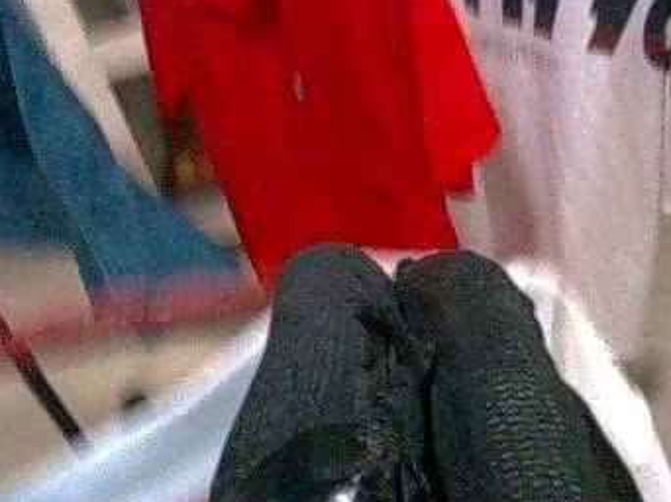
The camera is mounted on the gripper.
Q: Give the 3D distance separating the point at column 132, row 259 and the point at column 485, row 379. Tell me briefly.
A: About 57.0 cm, straight-line.
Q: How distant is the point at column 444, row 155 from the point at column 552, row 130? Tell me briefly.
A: About 16.4 cm.
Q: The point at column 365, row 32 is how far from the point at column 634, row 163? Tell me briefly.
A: About 26.5 cm, straight-line.
